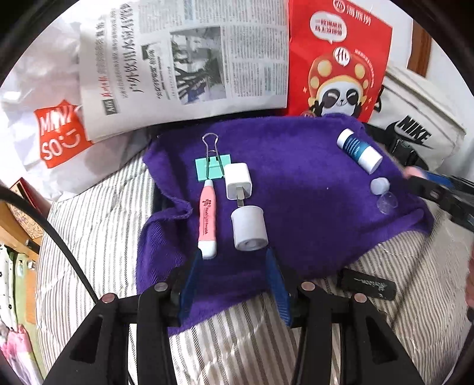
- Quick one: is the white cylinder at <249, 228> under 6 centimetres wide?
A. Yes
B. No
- A
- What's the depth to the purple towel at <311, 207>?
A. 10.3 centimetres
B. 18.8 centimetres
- B
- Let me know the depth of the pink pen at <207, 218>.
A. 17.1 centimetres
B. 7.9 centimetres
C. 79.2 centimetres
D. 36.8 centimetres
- A
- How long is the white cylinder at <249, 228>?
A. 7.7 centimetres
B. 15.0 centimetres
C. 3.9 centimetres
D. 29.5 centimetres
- C
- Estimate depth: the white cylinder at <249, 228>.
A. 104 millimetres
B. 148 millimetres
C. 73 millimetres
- B
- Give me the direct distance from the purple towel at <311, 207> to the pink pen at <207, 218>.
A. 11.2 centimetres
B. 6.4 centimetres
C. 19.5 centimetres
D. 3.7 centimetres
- A
